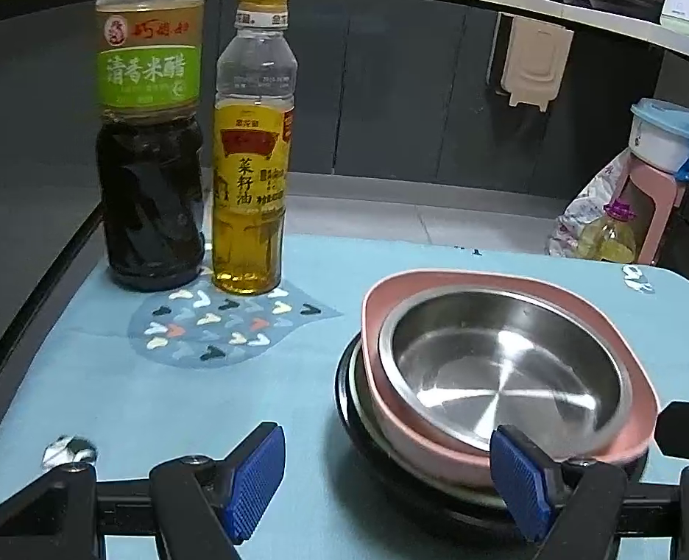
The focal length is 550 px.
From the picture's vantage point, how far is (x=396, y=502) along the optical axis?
26.3 centimetres

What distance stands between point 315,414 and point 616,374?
6.65 inches

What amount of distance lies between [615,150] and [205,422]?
1812mm

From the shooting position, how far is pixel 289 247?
481 millimetres

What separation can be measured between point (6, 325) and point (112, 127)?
27.0cm

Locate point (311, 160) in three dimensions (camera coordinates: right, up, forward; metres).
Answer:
(-0.107, 0.381, 1.740)

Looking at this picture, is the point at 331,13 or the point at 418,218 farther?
the point at 418,218

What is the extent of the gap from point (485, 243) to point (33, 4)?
1469mm

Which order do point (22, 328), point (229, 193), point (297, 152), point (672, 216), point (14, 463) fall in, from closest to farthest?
point (14, 463) → point (229, 193) → point (22, 328) → point (672, 216) → point (297, 152)

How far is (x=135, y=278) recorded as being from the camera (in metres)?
0.394

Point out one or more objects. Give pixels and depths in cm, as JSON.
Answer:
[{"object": "dark vinegar bottle", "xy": [149, 146], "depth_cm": 35.1}, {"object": "yellow oil bottle", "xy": [249, 181], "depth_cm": 36.5}, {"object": "steel bowl", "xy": [502, 358], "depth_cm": 28.6}, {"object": "black plate", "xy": [355, 425], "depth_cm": 23.8}, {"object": "pink dish", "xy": [643, 406], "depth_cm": 22.2}, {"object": "light blue tablecloth", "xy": [89, 402], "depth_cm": 29.9}]

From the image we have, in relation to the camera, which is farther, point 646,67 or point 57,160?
point 646,67

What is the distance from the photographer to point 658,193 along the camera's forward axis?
1.170 metres

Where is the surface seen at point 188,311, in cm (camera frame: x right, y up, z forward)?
(-11.2, -2.2, 38.7)

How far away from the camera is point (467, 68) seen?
5.165 ft

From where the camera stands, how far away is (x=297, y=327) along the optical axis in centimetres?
38.4

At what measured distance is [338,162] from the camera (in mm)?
1746

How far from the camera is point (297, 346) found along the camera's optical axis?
0.366 metres
